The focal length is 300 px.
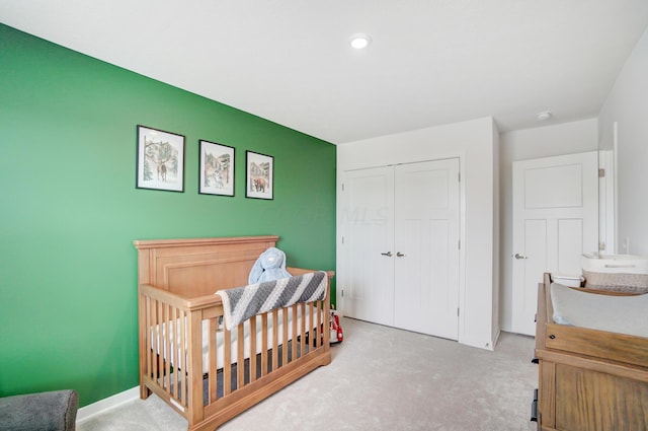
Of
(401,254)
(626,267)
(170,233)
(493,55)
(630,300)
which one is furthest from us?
(401,254)

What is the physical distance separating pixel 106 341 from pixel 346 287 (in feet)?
8.59

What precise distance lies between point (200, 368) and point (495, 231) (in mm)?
2838

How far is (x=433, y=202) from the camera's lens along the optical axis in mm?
3258

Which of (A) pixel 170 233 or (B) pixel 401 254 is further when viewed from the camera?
(B) pixel 401 254

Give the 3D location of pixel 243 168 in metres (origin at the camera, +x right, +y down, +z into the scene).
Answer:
(-0.75, -0.43, 2.80)

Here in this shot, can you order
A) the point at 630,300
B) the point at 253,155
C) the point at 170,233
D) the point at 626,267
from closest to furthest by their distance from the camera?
the point at 630,300 → the point at 626,267 → the point at 170,233 → the point at 253,155

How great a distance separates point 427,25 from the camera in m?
1.56

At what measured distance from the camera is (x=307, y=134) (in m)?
3.53

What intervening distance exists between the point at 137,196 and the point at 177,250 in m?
0.47

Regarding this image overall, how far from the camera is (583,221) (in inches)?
114

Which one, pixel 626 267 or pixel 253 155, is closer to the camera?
pixel 626 267

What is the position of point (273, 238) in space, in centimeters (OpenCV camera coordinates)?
(-50, 23, 300)

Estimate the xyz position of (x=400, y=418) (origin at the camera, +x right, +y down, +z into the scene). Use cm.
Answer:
(47, 125, 186)

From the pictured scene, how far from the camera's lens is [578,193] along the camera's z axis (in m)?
2.92

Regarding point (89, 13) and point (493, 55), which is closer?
point (89, 13)

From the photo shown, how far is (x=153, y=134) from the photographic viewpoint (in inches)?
85.4

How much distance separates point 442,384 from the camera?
225 cm

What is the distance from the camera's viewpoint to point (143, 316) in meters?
2.05

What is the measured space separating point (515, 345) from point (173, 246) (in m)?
3.28

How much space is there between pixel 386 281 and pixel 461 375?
1.34 metres

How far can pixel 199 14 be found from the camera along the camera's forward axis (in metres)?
1.50

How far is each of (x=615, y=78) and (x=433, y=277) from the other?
7.09 feet
